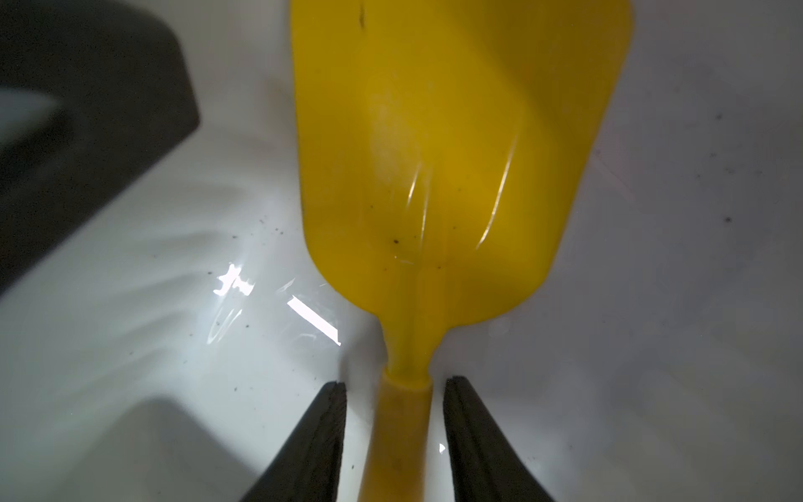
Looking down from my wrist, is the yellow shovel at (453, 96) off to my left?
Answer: No.
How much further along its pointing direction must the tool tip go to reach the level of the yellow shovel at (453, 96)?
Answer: 16 millimetres.
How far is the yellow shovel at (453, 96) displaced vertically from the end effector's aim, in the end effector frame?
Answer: Up: 87 millimetres.
